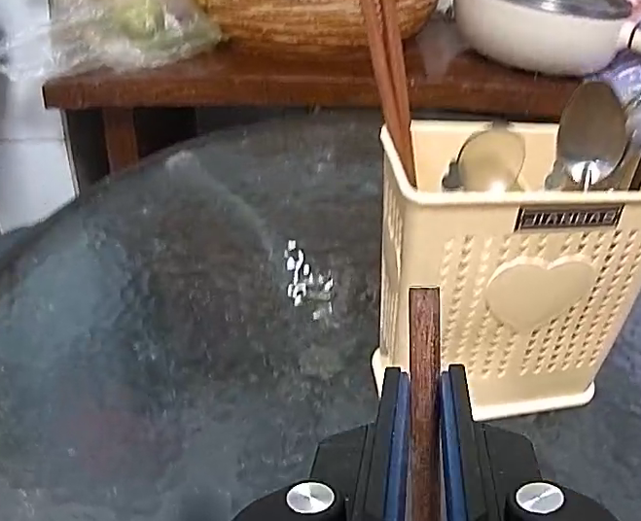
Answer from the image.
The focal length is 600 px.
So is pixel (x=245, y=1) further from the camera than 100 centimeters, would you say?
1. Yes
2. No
2
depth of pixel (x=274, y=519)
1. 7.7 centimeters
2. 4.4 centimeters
1
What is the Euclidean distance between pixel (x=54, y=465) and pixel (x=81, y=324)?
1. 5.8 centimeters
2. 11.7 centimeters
2
